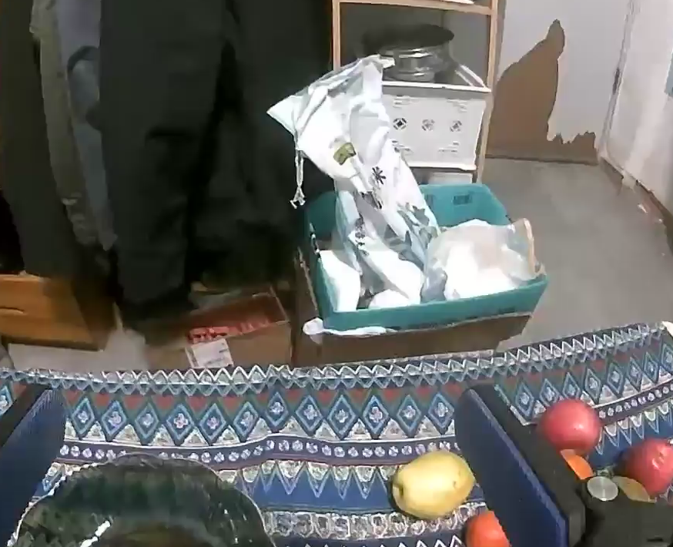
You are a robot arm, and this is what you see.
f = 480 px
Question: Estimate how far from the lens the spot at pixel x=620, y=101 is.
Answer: 161.0cm

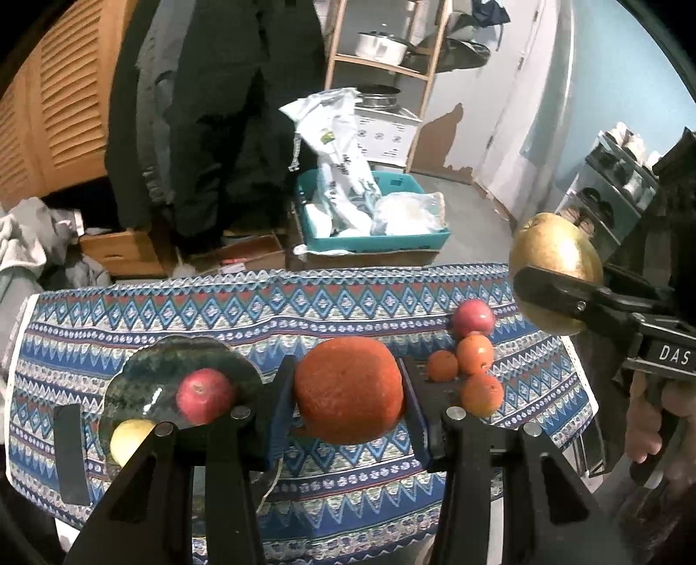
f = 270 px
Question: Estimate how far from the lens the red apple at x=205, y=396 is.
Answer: 24.1cm

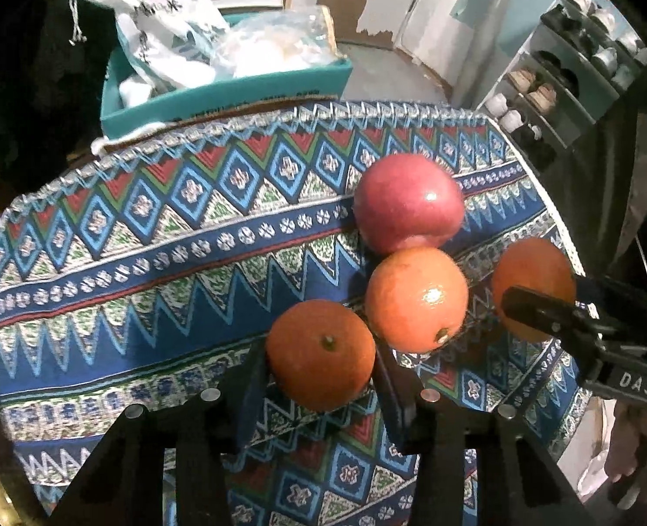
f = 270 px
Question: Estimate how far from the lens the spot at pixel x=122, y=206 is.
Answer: 14.1cm

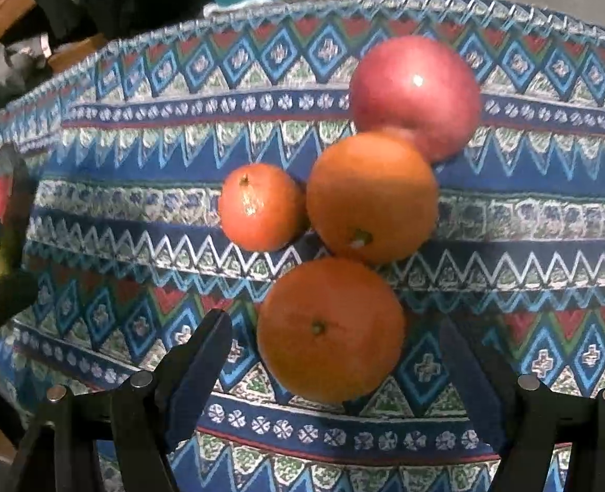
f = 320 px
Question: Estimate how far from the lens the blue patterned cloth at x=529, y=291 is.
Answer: 14.8cm

